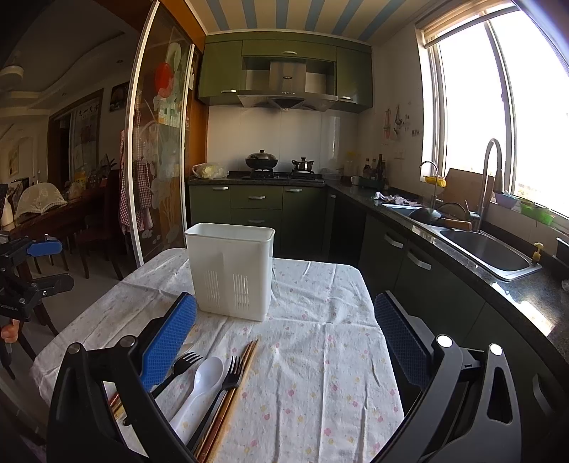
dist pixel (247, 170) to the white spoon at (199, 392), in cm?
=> 235.9cm
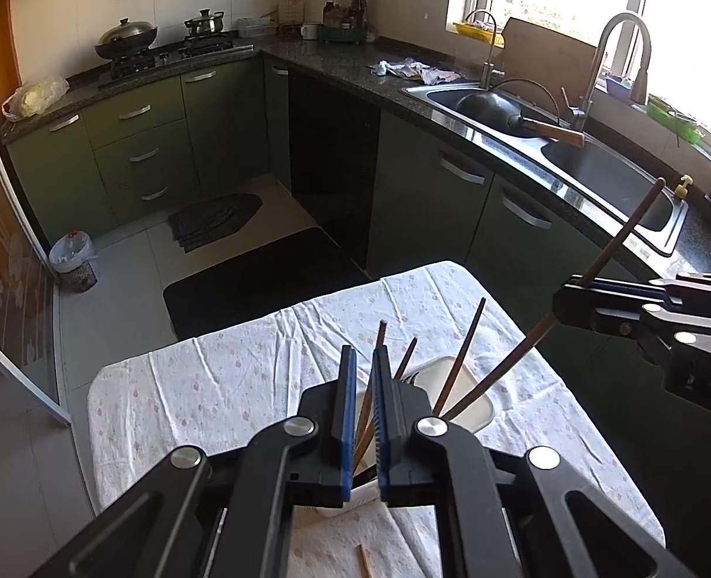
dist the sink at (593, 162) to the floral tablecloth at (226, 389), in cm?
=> 106.0cm
